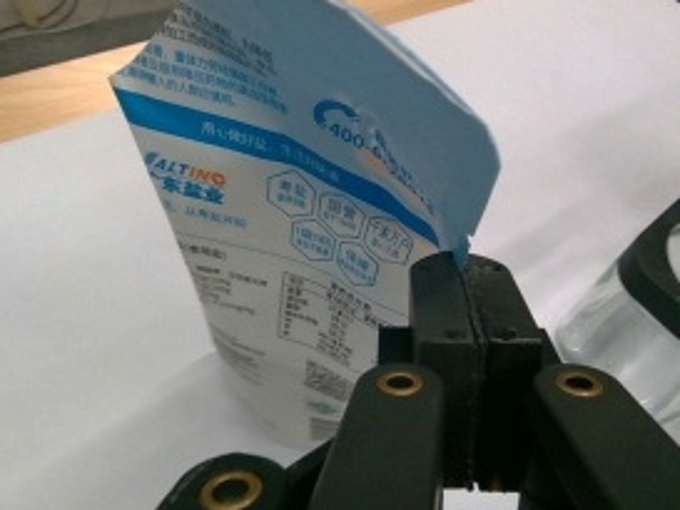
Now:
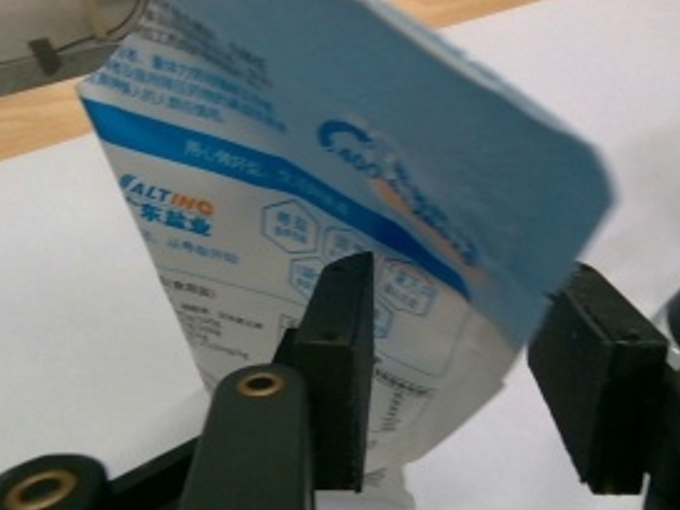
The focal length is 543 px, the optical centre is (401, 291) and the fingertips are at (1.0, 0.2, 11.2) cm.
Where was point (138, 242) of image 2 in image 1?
[154, 214]
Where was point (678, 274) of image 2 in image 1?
[622, 239]
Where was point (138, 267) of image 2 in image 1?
[134, 243]
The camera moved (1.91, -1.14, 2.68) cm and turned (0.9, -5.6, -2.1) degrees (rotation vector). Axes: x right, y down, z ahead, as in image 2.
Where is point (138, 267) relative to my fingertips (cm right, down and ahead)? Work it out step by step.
Match in image 1: (134, 243)
Lens distortion: small
Corrected for the turn = (134, 243) rotated by (-0.9, 5.6, 2.1) degrees = (199, 245)
Disparity in x = 199 − 138 = 61 px
Pixels from centre = 199 − 401 = -202 px
Depth = (focal length × move right − pixels from centre × move ahead) / disparity = (543 × 1.91 − (-202) × 2.68) / 61 = (1037.13 − (-541.36)) / 61 = 1578.49 / 61 = 25.9 cm
Right of the camera = (x − centre x) × depth / focal length = (138 − 401) × 25.9 / 543 = -12.5 cm
Down from the camera = (y − centre y) × depth / focal length = (267 − 291) × 25.9 / 543 = -1.1 cm
From the fingertips = (right, down, depth) − fingertips = (-12.5, -1.1, 25.9) − (1.0, 0.2, 11.2) = (-13.5, -1.3, 14.7) cm
Would the fingertips close on that exact spot? no
